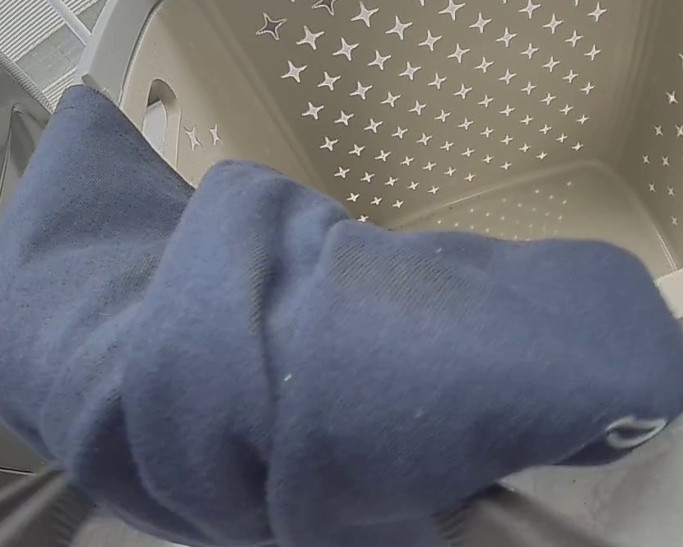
What's the range from the camera to point [313, 159]? Measure in centimetres. Return JSON. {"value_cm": 36}
From where this photo was taken, how far away is point [223, 282]? Measure in centimetres. Return JSON. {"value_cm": 7}
Depth estimate for point [243, 460], please. Measure in centimetres. Return JSON. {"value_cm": 6}
